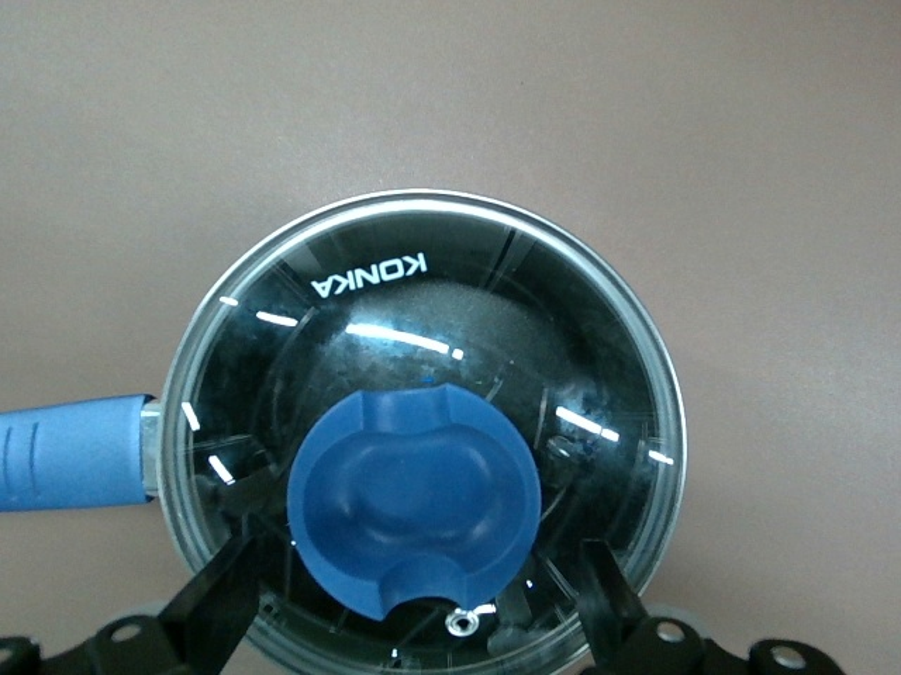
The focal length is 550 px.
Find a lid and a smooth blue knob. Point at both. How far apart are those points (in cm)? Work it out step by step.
Lid: pixel (420, 294), depth ≈ 18.1 cm
Smooth blue knob: pixel (414, 492), depth ≈ 14.1 cm
Offset in the image plane ≈ 5.5 cm
Depth offset = 18.1 - 14.1 = 4.0 cm
Distance = √(offset in the image plane² + depth offset²) = √(5.5² + 4.0²) = 6.8 cm
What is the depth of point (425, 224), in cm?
17.5
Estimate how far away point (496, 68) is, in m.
0.257
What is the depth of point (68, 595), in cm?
26.8
